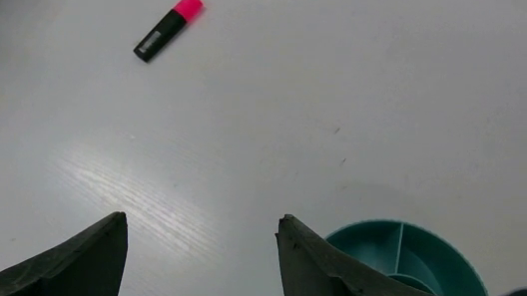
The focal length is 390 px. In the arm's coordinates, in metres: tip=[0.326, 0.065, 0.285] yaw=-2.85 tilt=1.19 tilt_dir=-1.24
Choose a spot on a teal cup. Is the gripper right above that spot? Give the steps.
Teal cup: at (387, 239)
Where the gripper would land: (238, 272)
Gap right in the picture: about 0.130 m
Gap up in the picture: about 0.020 m
Picture right, in the arm's axes = (cos(yaw), sin(yaw)) = (cos(-2.85), sin(-2.85)) = (-0.958, -0.287)
Picture up, in the arm's axes = (-sin(yaw), cos(yaw)) = (0.287, -0.958)
Move = gap right * picture right + gap up * picture up = 0.130 * (-0.958, -0.287) + 0.020 * (0.287, -0.958) = (-0.119, -0.056) m
Goal = tip + move = (0.326, 0.065) + (-0.119, -0.056) = (0.207, 0.009) m
Distance to move = sqrt((-0.119)^2 + (-0.056)^2) = 0.132 m
Lined up (within 0.02 m)? 0.132 >= 0.02, so no
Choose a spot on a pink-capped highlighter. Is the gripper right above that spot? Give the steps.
Pink-capped highlighter: at (169, 26)
Where the gripper would land: (238, 272)
Gap right in the picture: about -0.079 m
Gap up in the picture: about 0.293 m
Picture right, in the arm's axes = (cos(yaw), sin(yaw)) = (cos(-2.85), sin(-2.85)) = (-0.958, -0.287)
Picture up, in the arm's axes = (-sin(yaw), cos(yaw)) = (0.287, -0.958)
Move = gap right * picture right + gap up * picture up = -0.079 * (-0.958, -0.287) + 0.293 * (0.287, -0.958) = (0.160, -0.258) m
Goal = tip + move = (0.326, 0.065) + (0.160, -0.258) = (0.486, -0.193) m
Distance to move = sqrt(0.160^2 + (-0.258)^2) = 0.304 m
Lined up (within 0.02 m)? 0.304 >= 0.02, so no
